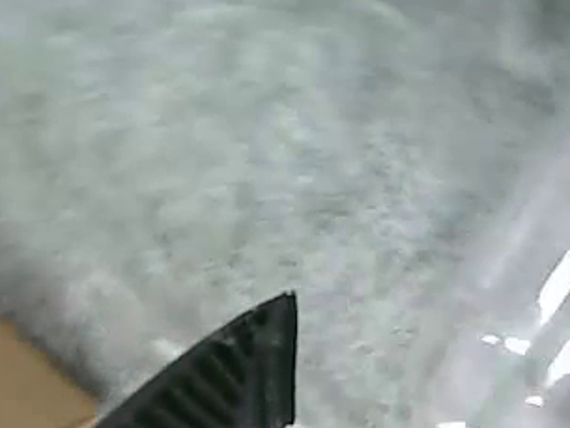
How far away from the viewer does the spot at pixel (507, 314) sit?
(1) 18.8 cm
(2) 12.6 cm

(1)

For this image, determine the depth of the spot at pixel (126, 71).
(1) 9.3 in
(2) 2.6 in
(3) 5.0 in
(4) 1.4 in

(1)

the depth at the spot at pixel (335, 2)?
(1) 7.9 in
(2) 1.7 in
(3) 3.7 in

(1)

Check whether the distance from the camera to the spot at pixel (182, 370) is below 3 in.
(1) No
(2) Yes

(1)

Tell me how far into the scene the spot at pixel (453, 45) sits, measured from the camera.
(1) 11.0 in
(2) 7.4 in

(2)

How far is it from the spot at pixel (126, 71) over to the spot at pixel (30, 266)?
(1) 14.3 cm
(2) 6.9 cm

(2)

